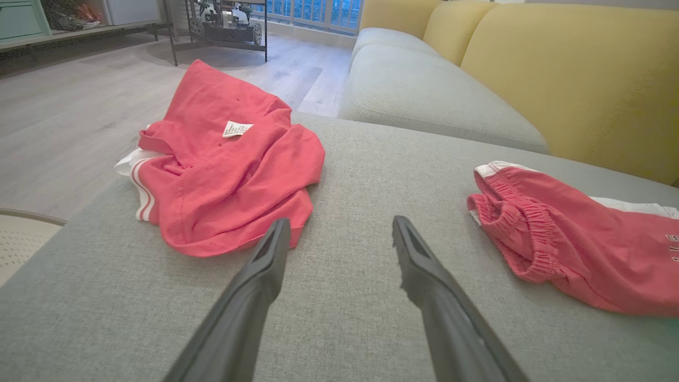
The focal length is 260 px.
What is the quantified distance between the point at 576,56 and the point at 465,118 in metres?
0.377

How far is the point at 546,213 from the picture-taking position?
220mm

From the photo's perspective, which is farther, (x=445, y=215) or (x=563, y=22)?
(x=563, y=22)

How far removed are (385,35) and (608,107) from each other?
172.9cm

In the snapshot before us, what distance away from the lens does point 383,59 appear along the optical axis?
1058 millimetres

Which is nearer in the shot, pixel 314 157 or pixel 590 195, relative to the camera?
pixel 314 157

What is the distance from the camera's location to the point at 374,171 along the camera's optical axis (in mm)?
316

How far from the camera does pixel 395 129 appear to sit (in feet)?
1.485

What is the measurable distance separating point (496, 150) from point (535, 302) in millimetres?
300

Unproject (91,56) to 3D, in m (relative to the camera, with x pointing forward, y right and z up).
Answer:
(1.647, -1.674, 0.979)

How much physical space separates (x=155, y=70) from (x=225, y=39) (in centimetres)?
102.6

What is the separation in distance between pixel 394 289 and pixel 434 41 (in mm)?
2376

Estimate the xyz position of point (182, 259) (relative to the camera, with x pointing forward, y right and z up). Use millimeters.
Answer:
(197, -121, -45)

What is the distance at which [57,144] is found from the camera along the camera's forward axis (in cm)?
89.6

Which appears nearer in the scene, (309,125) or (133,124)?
(309,125)

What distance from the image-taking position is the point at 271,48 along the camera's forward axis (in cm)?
264.7

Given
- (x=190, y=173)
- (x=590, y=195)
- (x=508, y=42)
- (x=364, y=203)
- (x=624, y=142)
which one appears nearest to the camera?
(x=190, y=173)

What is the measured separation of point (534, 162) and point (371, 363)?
0.430 m

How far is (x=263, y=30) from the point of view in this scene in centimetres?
286.4

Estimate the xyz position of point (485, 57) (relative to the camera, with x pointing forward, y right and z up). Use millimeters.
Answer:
(1201, 684, 682)

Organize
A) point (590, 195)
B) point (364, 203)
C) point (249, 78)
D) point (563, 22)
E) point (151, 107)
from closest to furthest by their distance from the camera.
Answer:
point (364, 203)
point (590, 195)
point (563, 22)
point (151, 107)
point (249, 78)

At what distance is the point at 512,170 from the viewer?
0.258 m

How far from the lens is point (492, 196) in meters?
0.262
